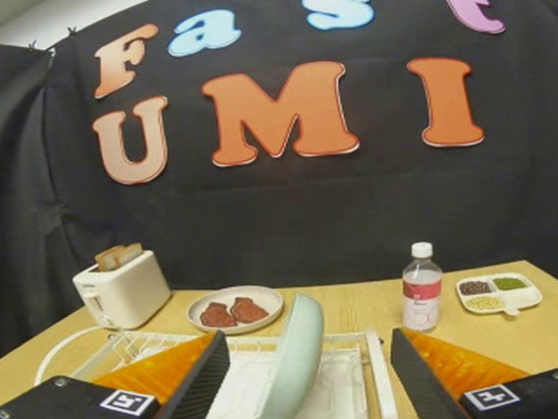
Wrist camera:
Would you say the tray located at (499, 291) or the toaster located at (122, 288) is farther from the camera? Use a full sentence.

Of the tray located at (499, 291) and the toaster located at (122, 288), the one with the larger depth is the toaster.

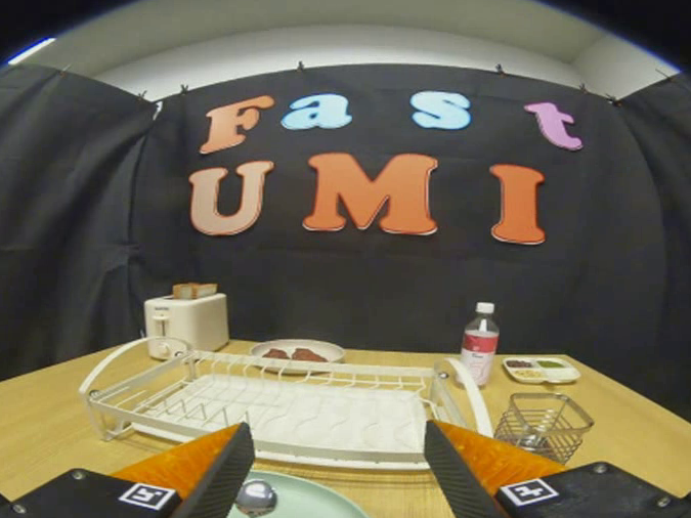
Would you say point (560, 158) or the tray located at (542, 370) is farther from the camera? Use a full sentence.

Of point (560, 158) and the tray located at (542, 370), the one with the larger depth is point (560, 158).

